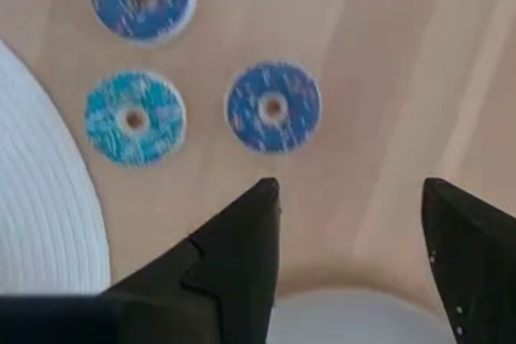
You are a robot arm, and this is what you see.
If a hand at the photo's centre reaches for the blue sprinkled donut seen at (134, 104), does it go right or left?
Left

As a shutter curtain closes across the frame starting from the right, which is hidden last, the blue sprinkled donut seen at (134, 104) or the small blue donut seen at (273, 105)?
The blue sprinkled donut

